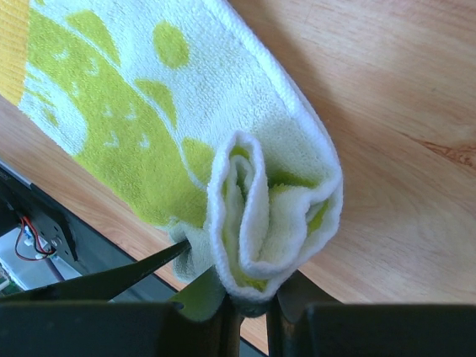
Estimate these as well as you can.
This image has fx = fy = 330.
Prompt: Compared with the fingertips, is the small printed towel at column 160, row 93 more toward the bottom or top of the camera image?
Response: The small printed towel at column 160, row 93 is closer to the top edge than the fingertips.

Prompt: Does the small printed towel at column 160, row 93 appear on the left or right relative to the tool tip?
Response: The answer is left.

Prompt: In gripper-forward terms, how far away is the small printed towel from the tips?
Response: It's 33 mm.

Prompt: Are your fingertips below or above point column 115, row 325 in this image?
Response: The fingertips appear above point column 115, row 325 in the image.

